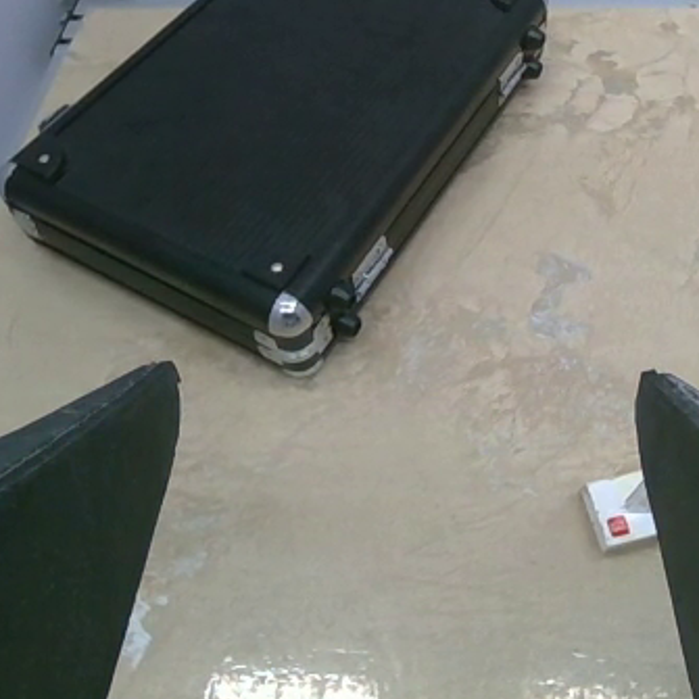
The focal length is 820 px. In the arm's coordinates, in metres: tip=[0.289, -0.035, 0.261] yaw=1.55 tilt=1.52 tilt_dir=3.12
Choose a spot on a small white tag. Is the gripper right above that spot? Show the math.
Small white tag: at (616, 514)
Spot straight below the gripper: (446, 678)
Error right in the picture: about 0.077 m
Error up in the picture: about 0.063 m
Picture right, in the arm's axes = (cos(yaw), sin(yaw)) = (cos(1.55), sin(1.55)) = (0.021, 1.000)
Picture up, in the arm's axes = (-sin(yaw), cos(yaw)) = (-1.000, 0.021)
Move = error right * picture right + error up * picture up = 0.077 * (0.021, 1.000) + 0.063 * (-1.000, 0.021) = (-0.061, 0.078) m
New position = tip + move = (0.289, -0.035) + (-0.061, 0.078) = (0.228, 0.043) m
Length of the move = sqrt((-0.061)^2 + 0.078^2) = 0.099 m
Lined up (within 0.02 m)? 0.099 >= 0.02, so no
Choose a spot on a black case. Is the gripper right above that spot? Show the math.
Black case: at (274, 140)
Spot straight below the gripper: (446, 678)
Error right in the picture: about -0.092 m
Error up in the picture: about 0.254 m
Picture right, in the arm's axes = (cos(yaw), sin(yaw)) = (cos(1.55), sin(1.55)) = (0.021, 1.000)
Picture up, in the arm's axes = (-sin(yaw), cos(yaw)) = (-1.000, 0.021)
Move = error right * picture right + error up * picture up = -0.092 * (0.021, 1.000) + 0.254 * (-1.000, 0.021) = (-0.256, -0.087) m
New position = tip + move = (0.289, -0.035) + (-0.256, -0.087) = (0.033, -0.122) m
Length of the move = sqrt((-0.256)^2 + (-0.087)^2) = 0.270 m
Lined up (within 0.02 m)? 0.270 >= 0.02, so no
